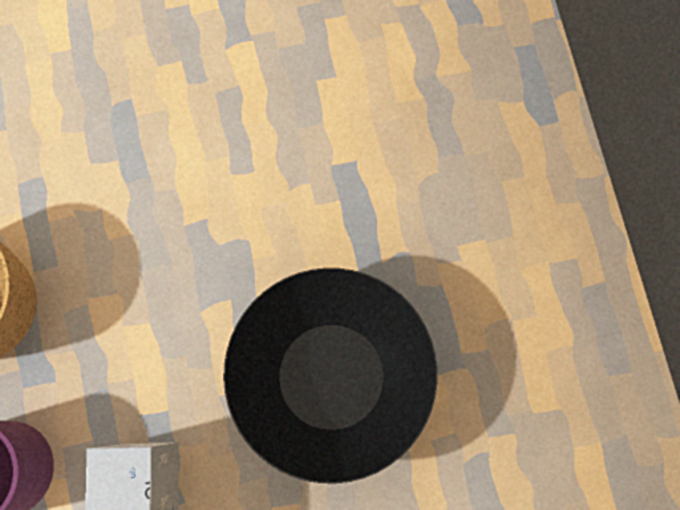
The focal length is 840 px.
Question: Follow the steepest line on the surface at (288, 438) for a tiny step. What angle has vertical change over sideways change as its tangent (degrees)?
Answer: Roughly 49 degrees.

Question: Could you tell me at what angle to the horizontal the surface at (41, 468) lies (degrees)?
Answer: Roughly 89 degrees.

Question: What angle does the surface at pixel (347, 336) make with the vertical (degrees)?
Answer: Roughly 89 degrees.

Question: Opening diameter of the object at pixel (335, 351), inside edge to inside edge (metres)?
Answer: Roughly 0.152 m.

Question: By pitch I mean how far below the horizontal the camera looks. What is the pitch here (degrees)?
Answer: Roughly 79 degrees.

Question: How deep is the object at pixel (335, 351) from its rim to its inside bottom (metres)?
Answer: Roughly 0.056 m.

